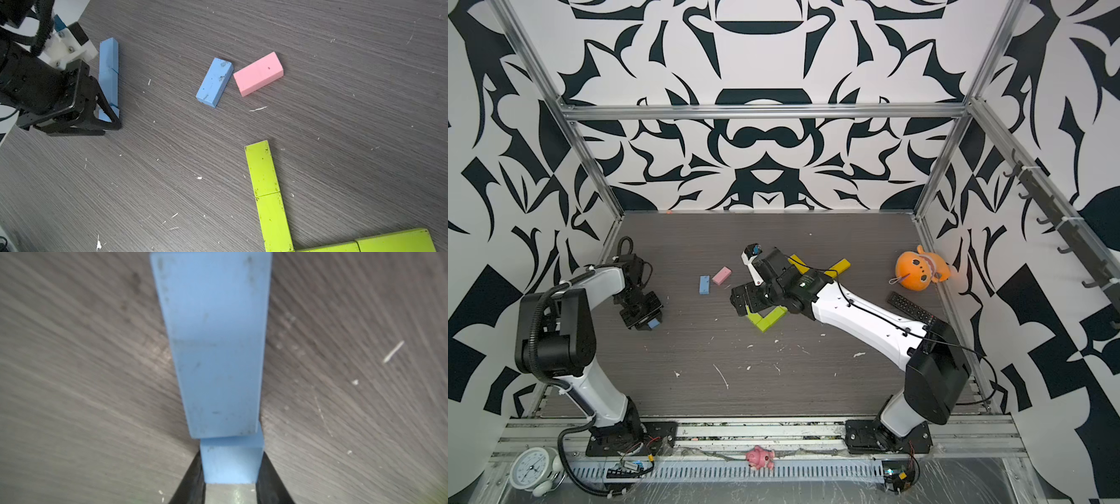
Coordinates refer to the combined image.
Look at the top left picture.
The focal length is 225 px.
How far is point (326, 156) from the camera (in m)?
0.262
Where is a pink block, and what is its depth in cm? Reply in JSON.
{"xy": [257, 74], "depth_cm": 29.4}
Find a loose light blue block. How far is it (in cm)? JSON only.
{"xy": [215, 82], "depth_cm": 31.3}
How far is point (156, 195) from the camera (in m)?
0.323
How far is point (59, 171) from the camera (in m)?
0.393
